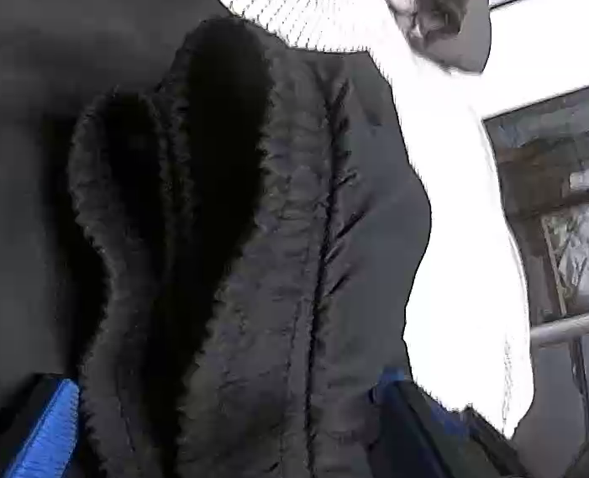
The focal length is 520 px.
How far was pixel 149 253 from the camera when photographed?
13.6cm

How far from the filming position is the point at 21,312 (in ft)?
0.384

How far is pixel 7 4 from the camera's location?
12.7cm

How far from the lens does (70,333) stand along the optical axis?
127 millimetres

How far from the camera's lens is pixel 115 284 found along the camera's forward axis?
0.129 metres

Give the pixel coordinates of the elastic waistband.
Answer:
(243, 353)

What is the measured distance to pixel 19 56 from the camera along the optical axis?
0.127 meters

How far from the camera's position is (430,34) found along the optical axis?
2.895ft
